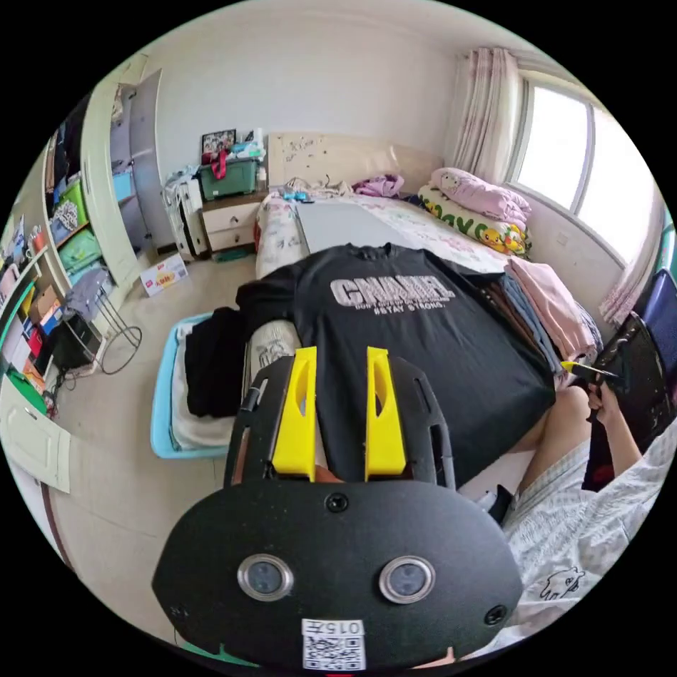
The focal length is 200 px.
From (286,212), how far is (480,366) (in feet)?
4.653

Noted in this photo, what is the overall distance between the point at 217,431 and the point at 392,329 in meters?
0.596

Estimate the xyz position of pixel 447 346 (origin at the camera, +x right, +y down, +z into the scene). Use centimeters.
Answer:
(26.5, 1.8, 44.4)

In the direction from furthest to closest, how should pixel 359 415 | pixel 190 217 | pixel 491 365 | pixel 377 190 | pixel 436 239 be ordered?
pixel 377 190 → pixel 190 217 → pixel 436 239 → pixel 491 365 → pixel 359 415

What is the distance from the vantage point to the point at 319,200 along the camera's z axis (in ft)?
4.999

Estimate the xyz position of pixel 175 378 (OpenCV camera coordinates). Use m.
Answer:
(-0.638, 0.149, 0.619)

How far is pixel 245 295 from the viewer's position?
60.4 centimetres

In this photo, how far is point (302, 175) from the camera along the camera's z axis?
1752 millimetres

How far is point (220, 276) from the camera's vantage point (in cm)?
157.1

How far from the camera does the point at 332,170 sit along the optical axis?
177.7 cm

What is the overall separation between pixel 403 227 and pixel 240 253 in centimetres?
150.9

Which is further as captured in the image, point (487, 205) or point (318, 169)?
point (318, 169)

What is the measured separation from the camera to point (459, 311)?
0.547 metres

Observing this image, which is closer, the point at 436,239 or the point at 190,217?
the point at 436,239

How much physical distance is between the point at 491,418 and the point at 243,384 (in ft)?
2.229

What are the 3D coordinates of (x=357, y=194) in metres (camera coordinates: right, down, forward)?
(0.201, -1.560, 1.845)

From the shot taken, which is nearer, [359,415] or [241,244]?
[359,415]

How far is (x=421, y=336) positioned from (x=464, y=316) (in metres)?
0.208

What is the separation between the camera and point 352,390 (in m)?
0.345

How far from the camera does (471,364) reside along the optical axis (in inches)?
16.26

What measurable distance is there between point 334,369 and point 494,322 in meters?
0.555

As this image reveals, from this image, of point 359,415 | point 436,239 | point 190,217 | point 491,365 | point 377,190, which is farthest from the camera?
point 377,190

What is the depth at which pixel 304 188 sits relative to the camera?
1.589m
